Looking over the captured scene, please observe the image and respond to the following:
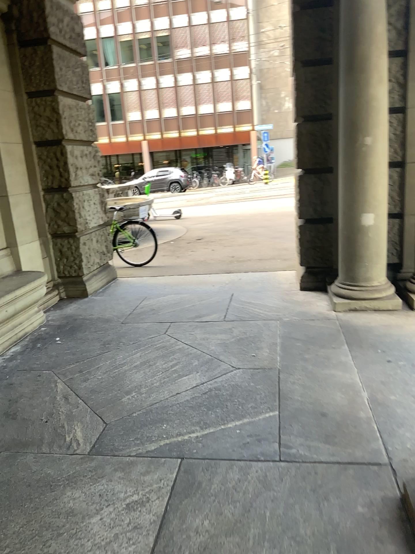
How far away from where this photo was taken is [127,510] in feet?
6.44

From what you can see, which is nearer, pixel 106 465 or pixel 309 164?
pixel 106 465

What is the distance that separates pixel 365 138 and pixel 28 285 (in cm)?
323

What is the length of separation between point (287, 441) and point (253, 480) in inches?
13.4

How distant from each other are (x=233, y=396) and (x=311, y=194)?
267 cm

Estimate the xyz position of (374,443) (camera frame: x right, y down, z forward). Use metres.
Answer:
(0.83, 0.85, 2.28)

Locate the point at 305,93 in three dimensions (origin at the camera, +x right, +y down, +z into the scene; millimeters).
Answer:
(962, -1741, 4516)

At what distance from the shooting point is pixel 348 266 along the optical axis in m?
4.27

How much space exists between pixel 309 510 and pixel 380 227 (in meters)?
2.90

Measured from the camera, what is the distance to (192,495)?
6.63ft

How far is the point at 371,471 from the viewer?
2.08m

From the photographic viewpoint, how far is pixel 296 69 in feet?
14.7

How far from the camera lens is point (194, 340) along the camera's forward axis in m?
3.77

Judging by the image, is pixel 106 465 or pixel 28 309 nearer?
pixel 106 465

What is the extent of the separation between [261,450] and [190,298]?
2710mm

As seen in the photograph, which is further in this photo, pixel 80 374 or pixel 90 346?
pixel 90 346

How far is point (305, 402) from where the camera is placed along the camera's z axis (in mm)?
2693

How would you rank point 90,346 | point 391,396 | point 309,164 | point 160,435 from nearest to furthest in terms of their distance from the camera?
point 160,435, point 391,396, point 90,346, point 309,164

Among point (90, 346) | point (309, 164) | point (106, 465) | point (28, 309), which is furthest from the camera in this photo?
point (309, 164)

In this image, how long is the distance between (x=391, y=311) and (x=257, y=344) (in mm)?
1361

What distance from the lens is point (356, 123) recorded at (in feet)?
12.9

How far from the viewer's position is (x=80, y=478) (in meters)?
2.20

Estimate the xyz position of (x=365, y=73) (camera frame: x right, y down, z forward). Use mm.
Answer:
(1321, -1640, 3836)
